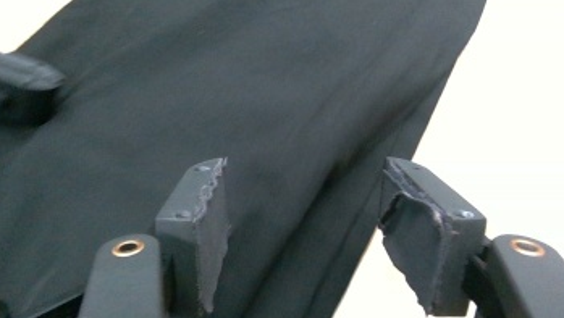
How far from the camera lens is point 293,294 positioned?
4.98 inches

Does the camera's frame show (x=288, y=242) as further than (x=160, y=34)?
No

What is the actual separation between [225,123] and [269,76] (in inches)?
1.47

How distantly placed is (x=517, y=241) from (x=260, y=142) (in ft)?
0.390

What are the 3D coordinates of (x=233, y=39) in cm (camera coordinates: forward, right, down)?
(21.2, -2.9, -7.2)

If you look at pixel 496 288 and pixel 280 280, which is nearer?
pixel 496 288

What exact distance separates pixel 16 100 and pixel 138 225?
3.31 inches

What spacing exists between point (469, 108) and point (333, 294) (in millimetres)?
103

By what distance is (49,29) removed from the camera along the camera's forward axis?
0.776ft

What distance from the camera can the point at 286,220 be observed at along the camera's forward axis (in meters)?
0.148

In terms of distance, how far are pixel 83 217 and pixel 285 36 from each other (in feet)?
0.477

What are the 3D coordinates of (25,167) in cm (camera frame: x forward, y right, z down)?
(17.5, -13.0, 0.4)

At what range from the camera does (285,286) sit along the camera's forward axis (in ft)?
0.421

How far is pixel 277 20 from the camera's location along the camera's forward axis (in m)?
0.216

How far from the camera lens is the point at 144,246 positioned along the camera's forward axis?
6.7 cm

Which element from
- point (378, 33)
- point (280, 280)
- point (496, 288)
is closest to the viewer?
point (496, 288)

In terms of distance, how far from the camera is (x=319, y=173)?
160 millimetres

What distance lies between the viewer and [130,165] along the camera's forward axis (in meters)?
0.173

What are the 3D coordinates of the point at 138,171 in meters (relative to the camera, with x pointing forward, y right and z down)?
(0.171, -0.071, 0.006)

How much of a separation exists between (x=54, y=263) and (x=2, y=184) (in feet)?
0.191

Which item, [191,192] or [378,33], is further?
[378,33]

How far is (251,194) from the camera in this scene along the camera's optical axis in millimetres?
155

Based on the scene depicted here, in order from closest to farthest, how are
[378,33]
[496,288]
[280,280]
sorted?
[496,288], [280,280], [378,33]
